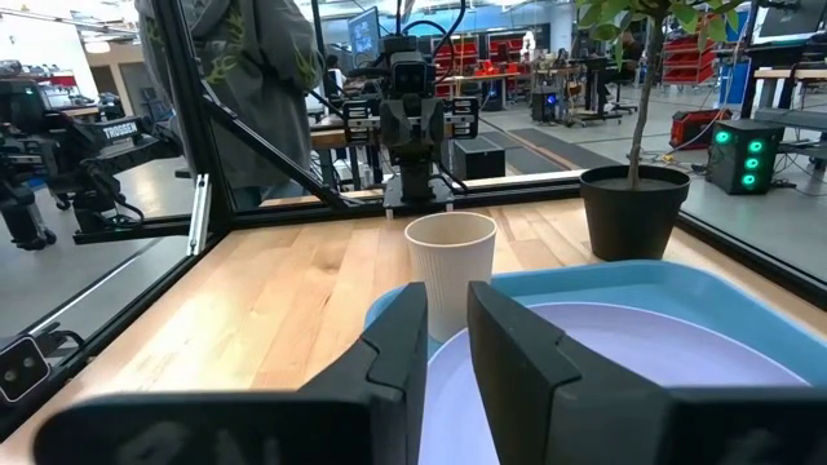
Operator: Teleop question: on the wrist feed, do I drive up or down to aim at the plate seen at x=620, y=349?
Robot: down
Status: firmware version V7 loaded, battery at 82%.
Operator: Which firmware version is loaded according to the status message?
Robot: The loaded firmware version is V7.
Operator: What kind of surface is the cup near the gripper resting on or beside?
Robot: A light wooden tabletop
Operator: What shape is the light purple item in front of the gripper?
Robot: Round and flat
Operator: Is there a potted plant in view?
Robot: Yes, there is.
